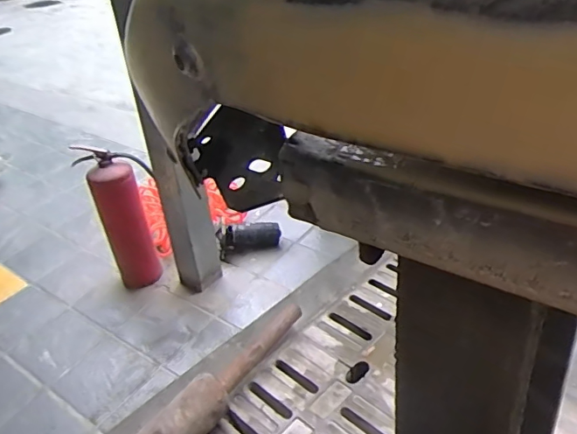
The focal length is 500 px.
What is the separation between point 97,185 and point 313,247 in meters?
0.704

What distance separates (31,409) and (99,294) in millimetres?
420

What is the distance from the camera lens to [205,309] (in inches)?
57.83

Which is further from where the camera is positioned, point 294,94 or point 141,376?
point 141,376

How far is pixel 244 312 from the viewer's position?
1420 mm

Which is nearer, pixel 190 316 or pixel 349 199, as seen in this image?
pixel 349 199

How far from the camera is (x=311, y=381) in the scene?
131.2 centimetres

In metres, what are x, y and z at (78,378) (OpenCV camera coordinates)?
(-0.549, 0.421, 1.301)

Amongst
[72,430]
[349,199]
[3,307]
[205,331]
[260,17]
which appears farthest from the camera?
[3,307]

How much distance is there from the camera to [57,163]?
92.75 inches

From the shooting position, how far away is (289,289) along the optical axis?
1.523 meters

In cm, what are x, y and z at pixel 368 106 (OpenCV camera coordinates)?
(2.5, -3.4, 15.3)

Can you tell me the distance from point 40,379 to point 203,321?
0.441 m

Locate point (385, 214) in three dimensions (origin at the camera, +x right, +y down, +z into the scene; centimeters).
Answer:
(3.4, -0.1, 17.6)

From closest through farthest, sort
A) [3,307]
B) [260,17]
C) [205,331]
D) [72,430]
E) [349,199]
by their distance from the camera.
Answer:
[260,17] < [349,199] < [72,430] < [205,331] < [3,307]

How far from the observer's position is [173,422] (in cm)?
110.4

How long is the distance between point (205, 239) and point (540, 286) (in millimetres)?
1347

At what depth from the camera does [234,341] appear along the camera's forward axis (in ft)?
4.441

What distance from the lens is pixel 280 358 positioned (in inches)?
53.96

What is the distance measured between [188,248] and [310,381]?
20.63 inches

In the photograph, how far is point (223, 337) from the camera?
4.487ft

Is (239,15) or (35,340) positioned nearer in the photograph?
(239,15)

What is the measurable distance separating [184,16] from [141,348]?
132.0 cm
